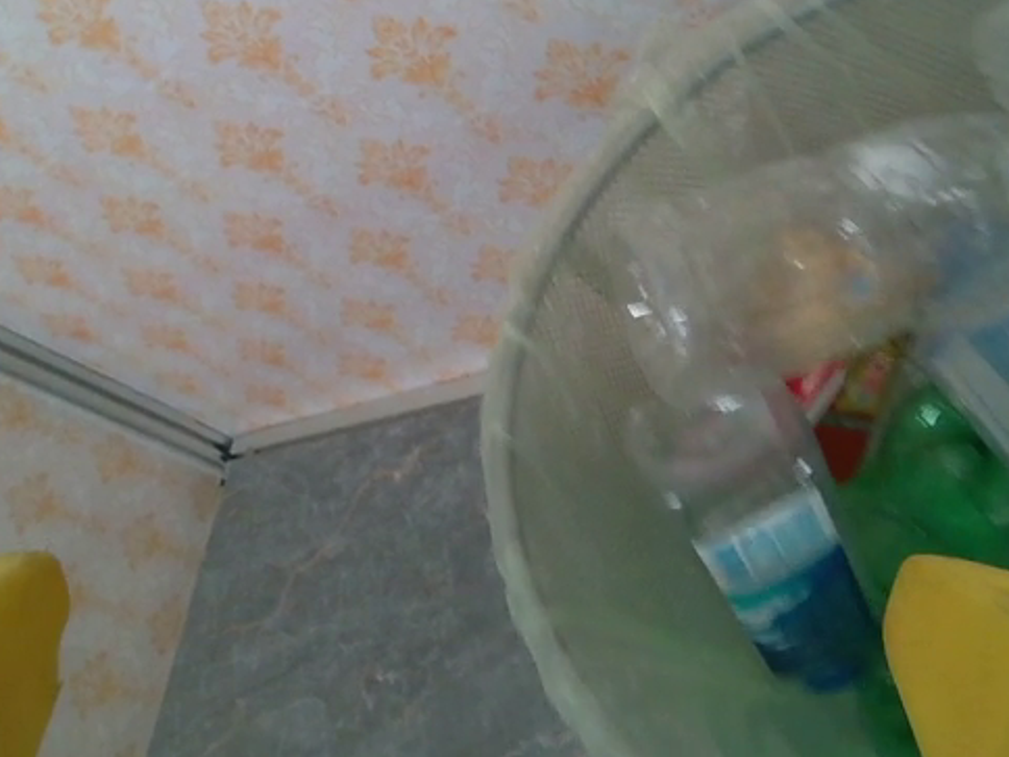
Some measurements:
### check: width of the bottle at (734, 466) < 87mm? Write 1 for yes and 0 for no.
1

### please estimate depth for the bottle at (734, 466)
About 24.4cm from the camera.

